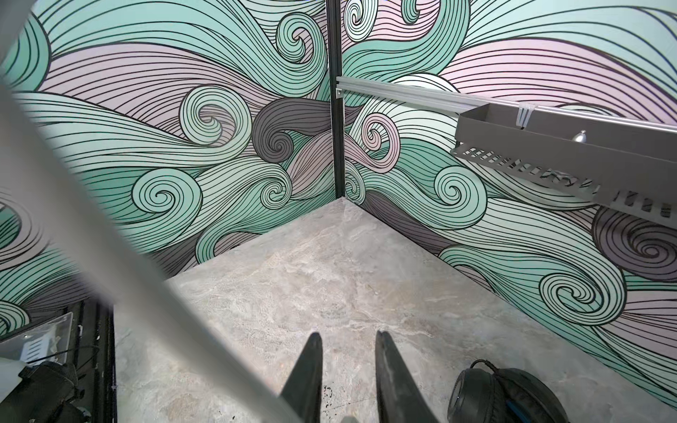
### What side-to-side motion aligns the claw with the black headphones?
Right: 235 millimeters.

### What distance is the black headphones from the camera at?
346 millimeters.

